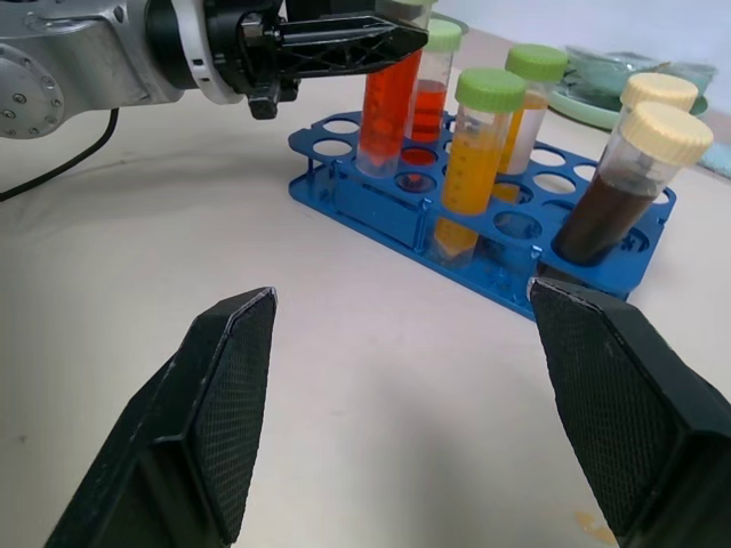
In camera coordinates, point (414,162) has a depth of 32 cm.
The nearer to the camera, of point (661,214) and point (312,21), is point (312,21).
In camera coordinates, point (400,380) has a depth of 23 cm.
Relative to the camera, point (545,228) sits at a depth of 26 cm.
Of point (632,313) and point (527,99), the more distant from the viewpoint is point (527,99).
